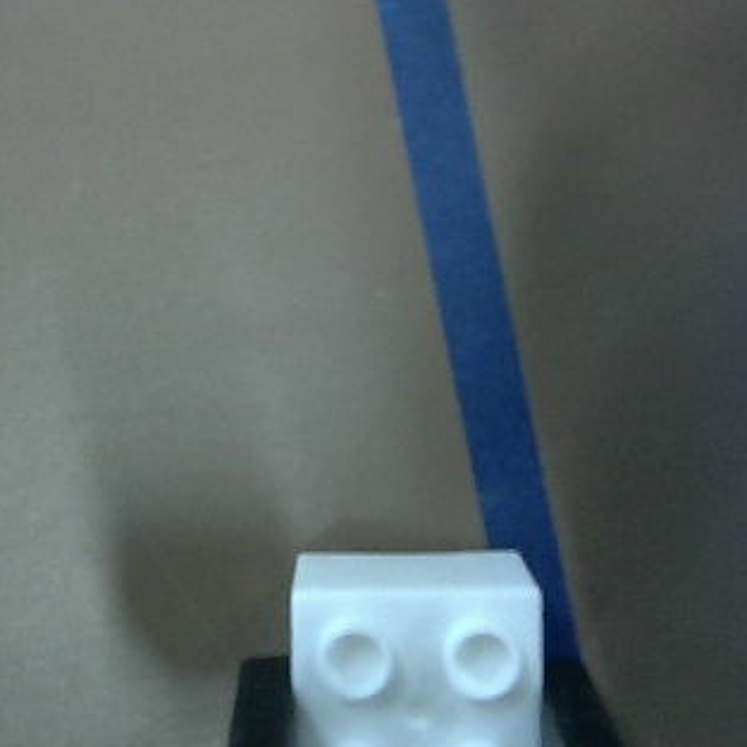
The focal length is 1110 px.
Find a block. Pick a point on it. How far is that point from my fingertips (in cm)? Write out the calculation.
Where the fingertips would meet: pixel (423, 714), depth ≈ 16.0 cm
Block: pixel (418, 647), depth ≈ 14.4 cm
Ahead = object depth − fingertip depth = 14.4 − 16.0 = -1.6 cm
Right of the fingertips ≈ -0.2 cm
Down from the fingertips ≈ -1.5 cm
Straight-line distance = √(ahead² + right² + down²) = √((-1.6)² + (-0.2)² + (-1.5)²) = 2.2 cm
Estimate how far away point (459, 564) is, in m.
0.155
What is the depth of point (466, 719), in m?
0.142
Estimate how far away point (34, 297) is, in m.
0.175
